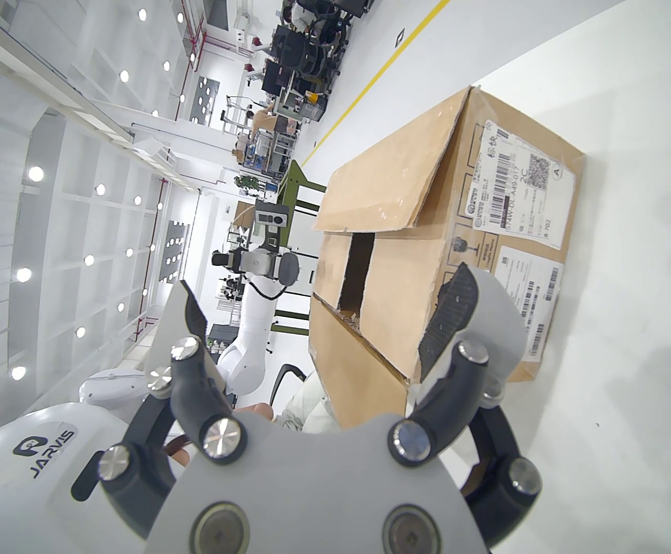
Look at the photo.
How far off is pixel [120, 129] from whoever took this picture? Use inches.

around 168.1in

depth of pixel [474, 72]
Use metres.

around 1.168m

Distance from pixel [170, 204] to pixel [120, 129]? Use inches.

around 99.5in

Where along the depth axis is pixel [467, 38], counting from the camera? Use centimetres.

around 124.1cm

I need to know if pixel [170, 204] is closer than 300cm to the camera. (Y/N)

N

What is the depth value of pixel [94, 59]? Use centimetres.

around 370.1cm

